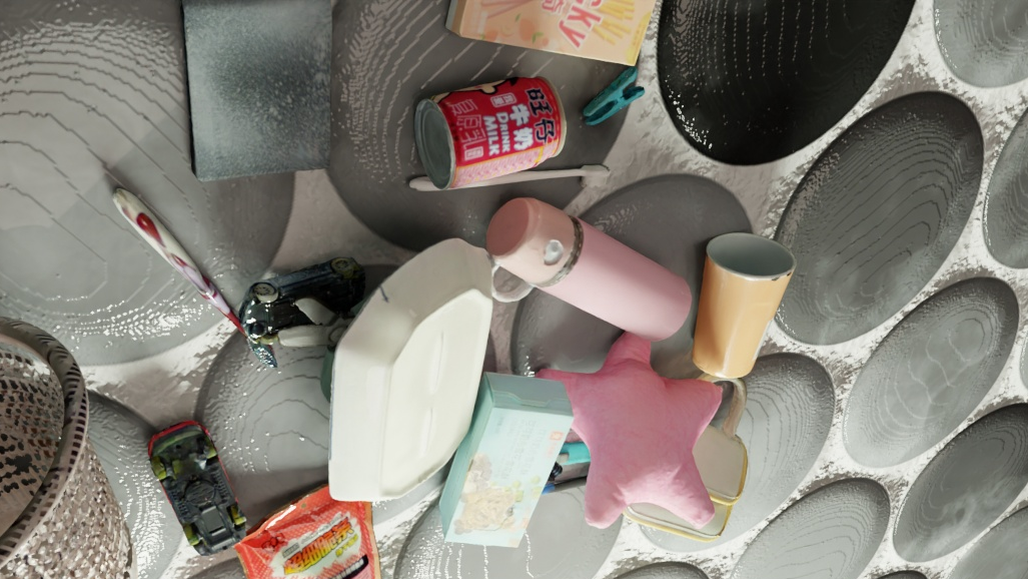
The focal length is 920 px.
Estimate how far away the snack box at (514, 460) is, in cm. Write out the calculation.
Opposite edges: (534, 377), (474, 544)
Real size across the view ≈ 16.1 cm
Size in pixels = √((534 − 474)² + (544 − 377)²) = 177 px
Distance from the camera = focal length × real size / size in pixels = 920 × 16.1 / 177 = 83.7 cm
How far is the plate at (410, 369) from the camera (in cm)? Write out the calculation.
Opposite edges: (429, 246), (385, 500)
Real size across the view ≈ 20.3 cm
Size in pixels = √((429 − 385)² + (500 − 246)²) = 258 px
Distance from the camera = focal length × real size / size in pixels = 920 × 20.3 / 258 = 72.4 cm
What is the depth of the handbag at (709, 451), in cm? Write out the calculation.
Opposite edges: (743, 380), (657, 530)
Real size across the view ≈ 17.6 cm
Size in pixels = √((743 − 657)² + (530 − 380)²) = 173 px
Distance from the camera = focal length × real size / size in pixels = 920 × 17.6 / 173 = 93.6 cm
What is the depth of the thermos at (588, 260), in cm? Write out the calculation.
Opposite edges: (490, 220), (688, 315)
Real size across the view ≈ 18.5 cm
Size in pixels = √((688 − 490)² + (315 − 220)²) = 220 px
Distance from the camera = focal length × real size / size in pixels = 920 × 18.5 / 220 = 77.4 cm
